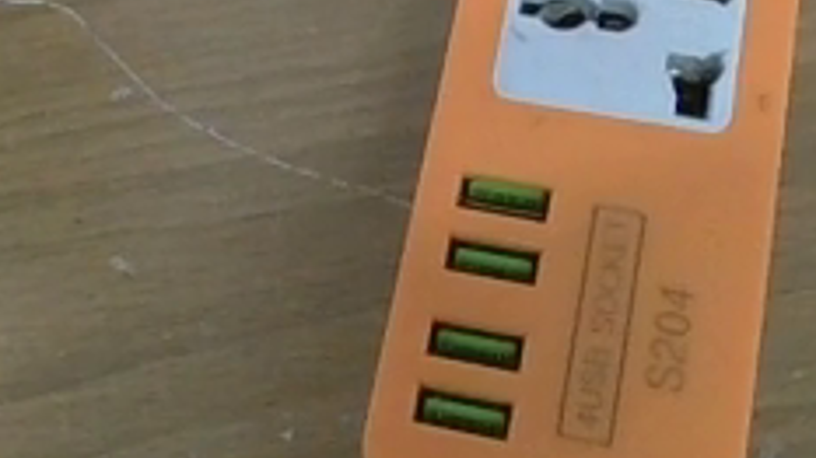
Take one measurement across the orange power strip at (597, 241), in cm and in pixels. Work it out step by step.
Real size ≈ 4.8 cm
Opposite edges: (415, 215), (768, 267)
Size in the image = √((768 - 415)² + (267 - 215)²) = 357 px
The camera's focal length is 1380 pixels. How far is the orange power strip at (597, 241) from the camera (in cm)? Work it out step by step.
Distance = focal length × real size / size in the image = 1380 × 4.8 / 357 = 18.6 cm
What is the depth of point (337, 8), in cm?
24.3
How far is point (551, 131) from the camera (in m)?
0.195
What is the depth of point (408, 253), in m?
0.191
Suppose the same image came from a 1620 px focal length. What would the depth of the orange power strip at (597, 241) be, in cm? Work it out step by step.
Distance = focal length × real size / size in the image = 1620 × 4.8 / 357 = 21.8 cm
